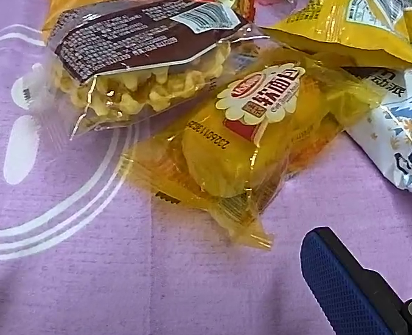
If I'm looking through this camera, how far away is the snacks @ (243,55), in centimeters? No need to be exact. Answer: 17
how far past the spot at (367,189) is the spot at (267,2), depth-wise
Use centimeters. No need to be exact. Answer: 7
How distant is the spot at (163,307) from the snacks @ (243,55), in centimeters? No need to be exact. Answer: 11
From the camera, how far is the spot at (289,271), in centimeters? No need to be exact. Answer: 15
